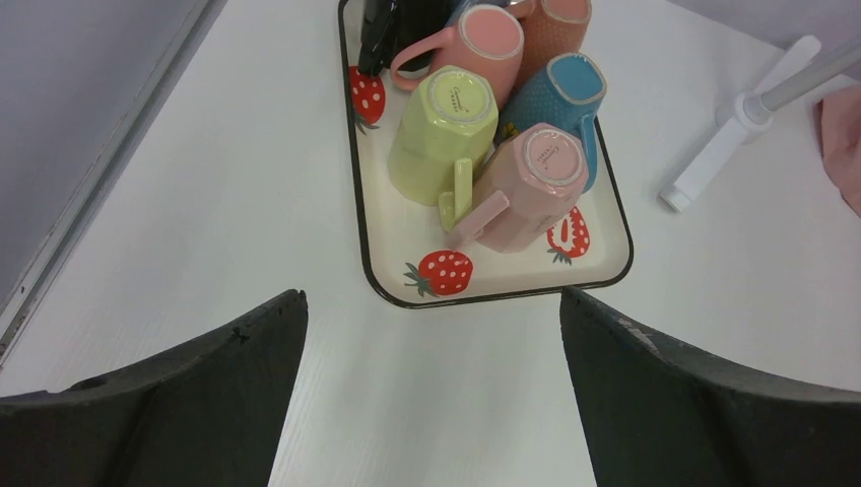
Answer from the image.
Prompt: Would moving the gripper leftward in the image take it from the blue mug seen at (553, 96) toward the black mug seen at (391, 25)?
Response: yes

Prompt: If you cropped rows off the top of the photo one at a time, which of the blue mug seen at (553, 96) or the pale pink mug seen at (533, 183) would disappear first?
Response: the blue mug

